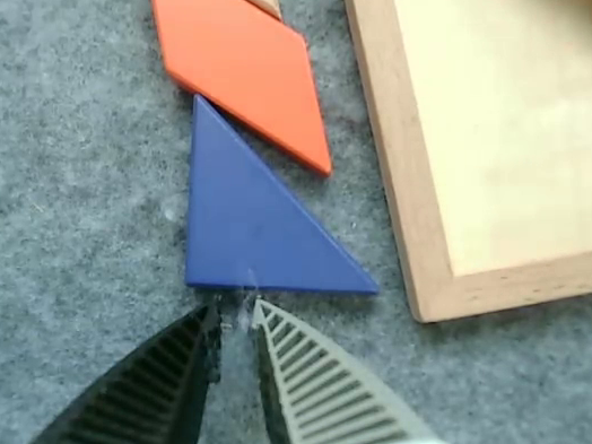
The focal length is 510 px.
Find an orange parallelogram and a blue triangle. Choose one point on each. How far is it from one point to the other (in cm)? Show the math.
Orange parallelogram: pixel (228, 53), depth ≈ 12.6 cm
Blue triangle: pixel (253, 237), depth ≈ 12.3 cm
Offset in the image plane ≈ 4.6 cm
Depth offset = 12.6 - 12.3 = 0.3 cm
Straight-line distance = √(offset in the image plane² + depth offset²) = √(4.6² + 0.3²) = 4.6 cm
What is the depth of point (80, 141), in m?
0.14
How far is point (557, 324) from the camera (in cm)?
12.7
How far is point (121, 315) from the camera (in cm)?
13.3
